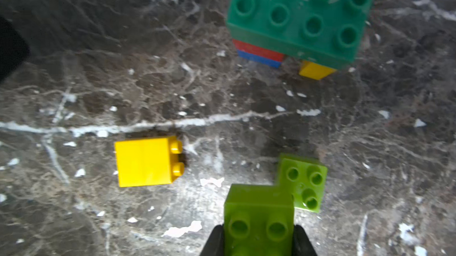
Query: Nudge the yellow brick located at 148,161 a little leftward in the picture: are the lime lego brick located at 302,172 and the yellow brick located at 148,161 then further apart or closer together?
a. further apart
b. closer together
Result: a.
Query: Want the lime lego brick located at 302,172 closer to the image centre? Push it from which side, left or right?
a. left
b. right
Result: b.
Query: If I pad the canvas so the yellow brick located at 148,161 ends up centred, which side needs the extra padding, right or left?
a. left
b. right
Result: a.
